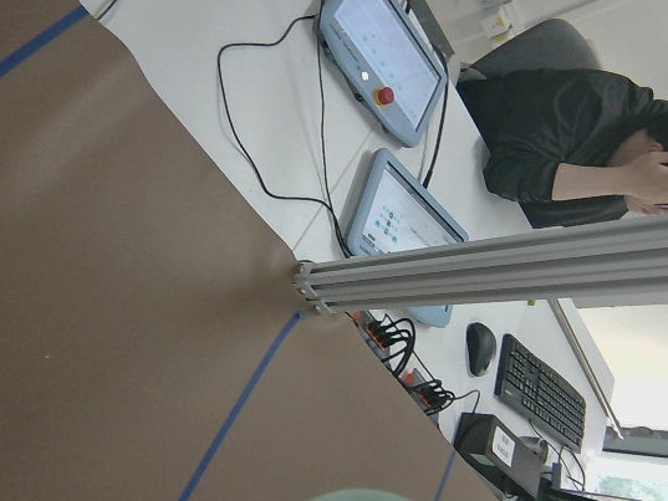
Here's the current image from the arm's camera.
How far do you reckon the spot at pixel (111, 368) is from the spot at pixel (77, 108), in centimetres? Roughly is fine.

24

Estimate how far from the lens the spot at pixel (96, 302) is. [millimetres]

527

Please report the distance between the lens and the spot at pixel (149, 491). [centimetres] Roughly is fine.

54

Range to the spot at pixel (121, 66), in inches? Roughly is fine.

22

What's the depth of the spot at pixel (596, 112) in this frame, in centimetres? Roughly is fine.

124

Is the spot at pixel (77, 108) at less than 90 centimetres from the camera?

yep

